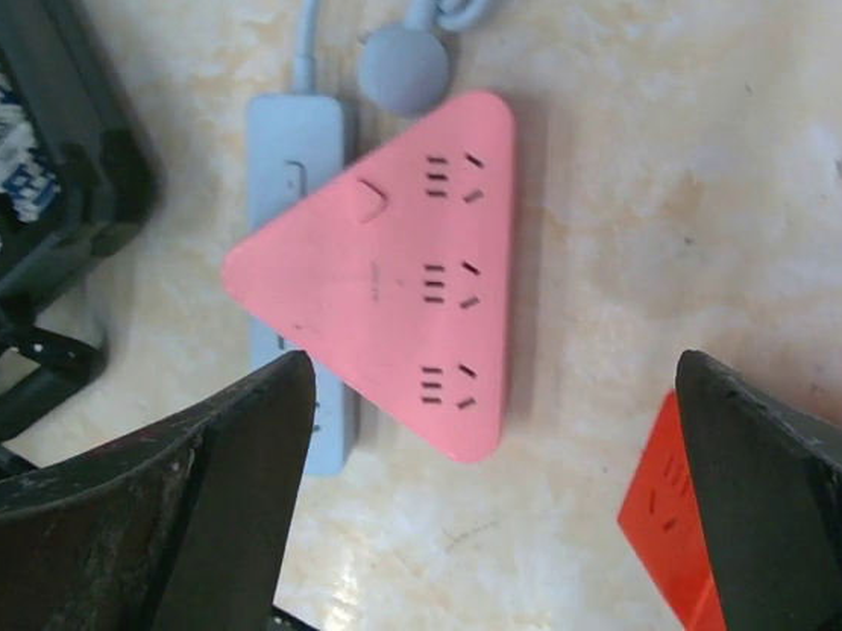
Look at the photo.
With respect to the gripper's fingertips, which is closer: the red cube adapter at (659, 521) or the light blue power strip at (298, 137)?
the red cube adapter
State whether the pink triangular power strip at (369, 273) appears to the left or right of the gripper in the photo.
left
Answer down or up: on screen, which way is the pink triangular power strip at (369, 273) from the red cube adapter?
up
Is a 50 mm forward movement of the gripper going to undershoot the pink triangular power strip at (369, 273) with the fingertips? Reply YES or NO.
YES
